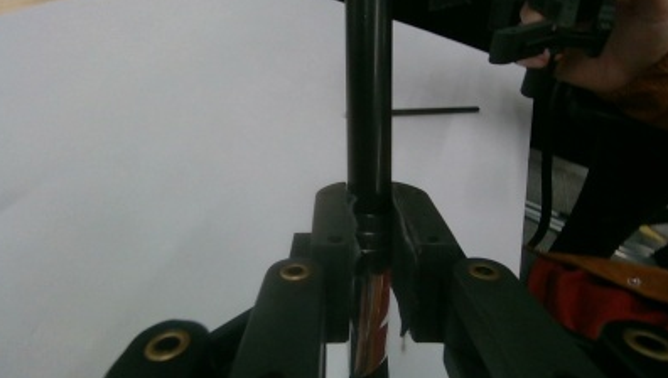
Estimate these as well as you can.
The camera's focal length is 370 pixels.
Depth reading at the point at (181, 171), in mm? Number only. 252
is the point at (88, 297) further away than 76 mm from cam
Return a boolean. True
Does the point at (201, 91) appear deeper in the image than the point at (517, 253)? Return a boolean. True
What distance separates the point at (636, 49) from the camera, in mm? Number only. 288
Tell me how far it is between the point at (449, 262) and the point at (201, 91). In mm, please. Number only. 298
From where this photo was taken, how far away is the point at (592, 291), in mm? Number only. 322
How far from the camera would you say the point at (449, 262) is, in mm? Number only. 72
